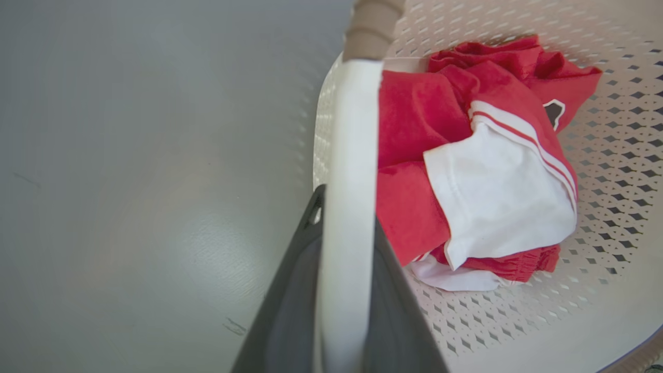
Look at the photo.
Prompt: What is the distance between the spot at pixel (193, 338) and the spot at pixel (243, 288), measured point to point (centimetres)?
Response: 6.1

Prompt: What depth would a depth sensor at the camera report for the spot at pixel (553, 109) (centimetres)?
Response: 17.6

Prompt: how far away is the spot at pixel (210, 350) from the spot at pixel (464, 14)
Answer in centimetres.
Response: 31.5

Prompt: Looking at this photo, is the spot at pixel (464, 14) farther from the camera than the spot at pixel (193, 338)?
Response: no

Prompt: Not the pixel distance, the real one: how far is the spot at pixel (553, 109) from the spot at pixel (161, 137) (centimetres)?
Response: 27.7

